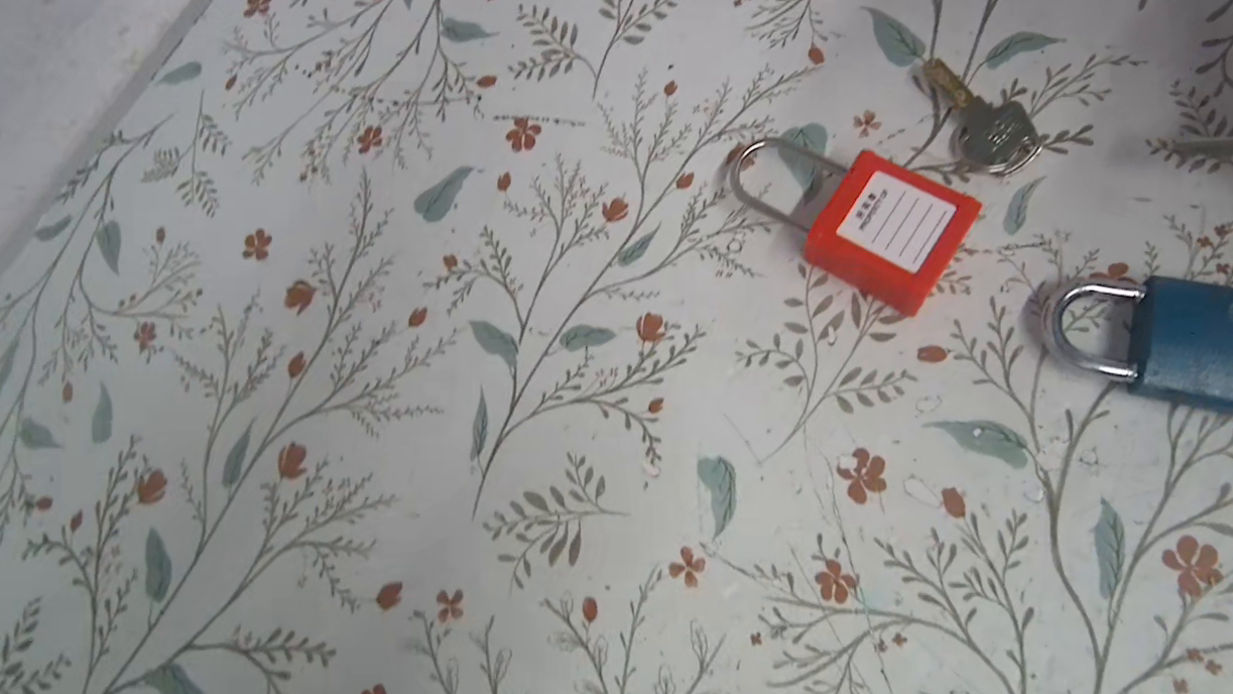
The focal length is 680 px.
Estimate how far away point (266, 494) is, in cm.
29.6
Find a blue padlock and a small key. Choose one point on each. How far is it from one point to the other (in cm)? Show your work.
Blue padlock: pixel (1210, 335), depth ≈ 20.8 cm
Small key: pixel (995, 137), depth ≈ 25.1 cm
Gap across the image ≈ 8.3 cm
Depth gap = 25.1 - 20.8 = 4.3 cm
Distance = √(gap across the image² + depth gap²) = √(8.3² + 4.3²) = 9.3 cm
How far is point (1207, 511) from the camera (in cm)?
20.8
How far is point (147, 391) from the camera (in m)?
0.329
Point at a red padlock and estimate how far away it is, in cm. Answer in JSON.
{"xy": [887, 230], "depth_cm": 23.7}
